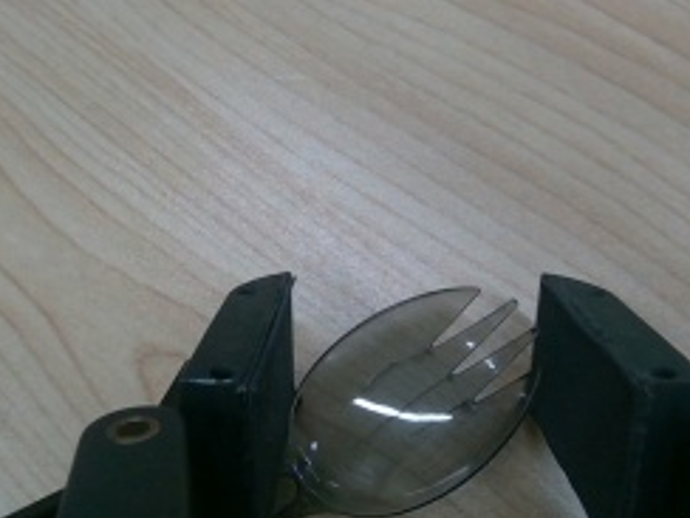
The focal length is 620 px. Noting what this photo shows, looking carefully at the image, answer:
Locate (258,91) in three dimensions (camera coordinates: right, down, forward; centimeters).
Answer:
(-1.8, -3.5, 13.0)

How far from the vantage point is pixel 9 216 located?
0.122 metres

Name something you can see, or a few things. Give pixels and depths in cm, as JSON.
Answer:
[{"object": "dark spork", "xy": [402, 406], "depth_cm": 8.6}]

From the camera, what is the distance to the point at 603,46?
0.132m

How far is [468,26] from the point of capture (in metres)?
0.134

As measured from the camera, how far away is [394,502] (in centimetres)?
8.9

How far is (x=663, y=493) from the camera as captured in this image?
6.7 centimetres

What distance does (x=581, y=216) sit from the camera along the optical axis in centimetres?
12.0

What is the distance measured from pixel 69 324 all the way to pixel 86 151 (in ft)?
0.117

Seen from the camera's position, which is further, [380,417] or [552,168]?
[552,168]

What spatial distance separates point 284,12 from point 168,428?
101 mm

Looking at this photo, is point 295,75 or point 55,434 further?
point 295,75

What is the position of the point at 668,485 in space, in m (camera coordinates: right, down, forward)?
(0.037, 0.026, 0.067)

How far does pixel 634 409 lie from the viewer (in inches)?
2.59

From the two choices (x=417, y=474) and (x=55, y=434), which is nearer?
(x=417, y=474)

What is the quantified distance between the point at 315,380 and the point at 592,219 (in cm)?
6.6

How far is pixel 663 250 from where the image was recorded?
11.7cm
